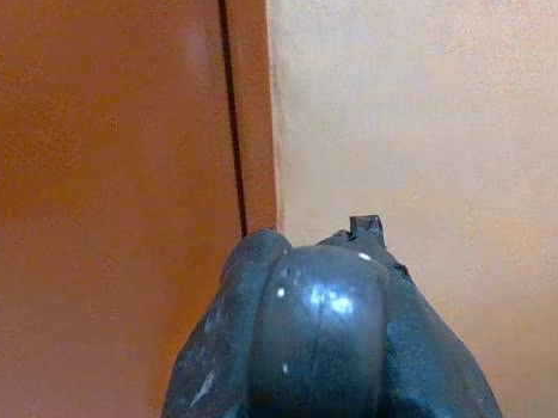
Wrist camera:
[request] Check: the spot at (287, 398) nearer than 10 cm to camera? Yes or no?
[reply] yes
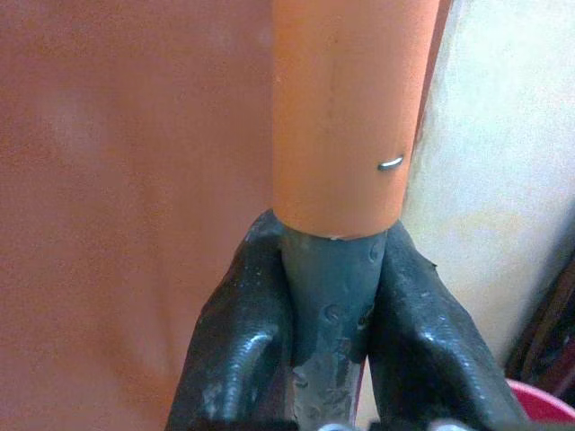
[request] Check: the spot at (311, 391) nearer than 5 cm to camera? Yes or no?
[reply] no
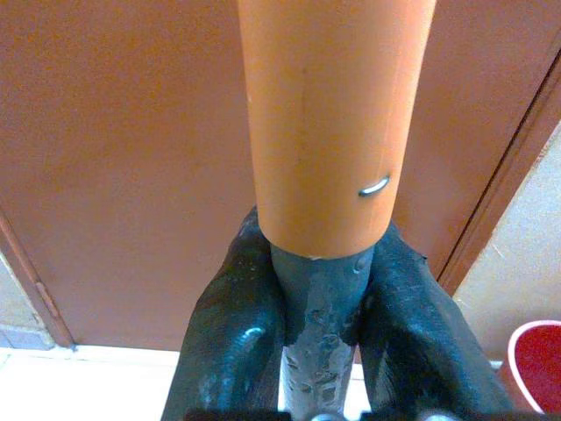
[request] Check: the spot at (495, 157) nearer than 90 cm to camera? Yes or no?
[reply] yes
